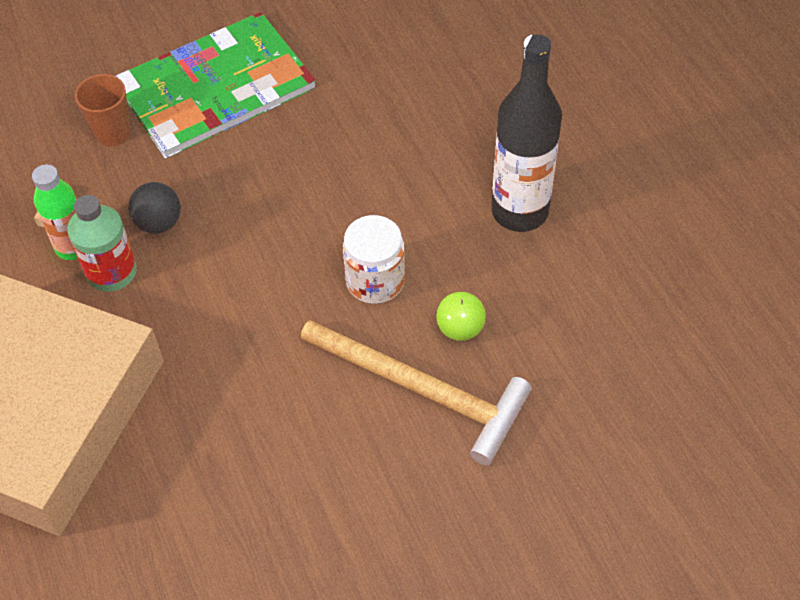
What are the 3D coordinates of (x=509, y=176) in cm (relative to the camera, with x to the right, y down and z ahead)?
(13.5, -15.2, 152.2)

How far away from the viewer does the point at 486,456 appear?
1.405 meters

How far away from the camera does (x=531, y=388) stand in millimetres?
1463

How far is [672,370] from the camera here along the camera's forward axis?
4.888 feet

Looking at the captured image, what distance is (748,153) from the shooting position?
167.2cm

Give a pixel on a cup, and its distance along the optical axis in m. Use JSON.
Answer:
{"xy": [105, 108], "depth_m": 1.701}

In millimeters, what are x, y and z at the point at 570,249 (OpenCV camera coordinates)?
(219, -65, 1590)

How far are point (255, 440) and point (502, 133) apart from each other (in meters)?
0.466

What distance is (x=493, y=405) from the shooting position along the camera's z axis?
1445 millimetres

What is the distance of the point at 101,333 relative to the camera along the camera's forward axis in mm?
1442

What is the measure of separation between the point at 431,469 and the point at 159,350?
357 millimetres

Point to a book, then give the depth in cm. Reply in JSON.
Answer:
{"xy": [214, 84], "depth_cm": 173.7}

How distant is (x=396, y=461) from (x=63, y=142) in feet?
2.197

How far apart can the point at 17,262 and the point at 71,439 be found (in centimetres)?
33.1

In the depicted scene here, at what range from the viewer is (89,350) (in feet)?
4.689

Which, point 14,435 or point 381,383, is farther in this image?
point 381,383

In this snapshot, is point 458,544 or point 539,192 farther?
point 539,192

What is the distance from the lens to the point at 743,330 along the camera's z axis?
4.984 feet

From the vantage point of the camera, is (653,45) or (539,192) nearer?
(539,192)
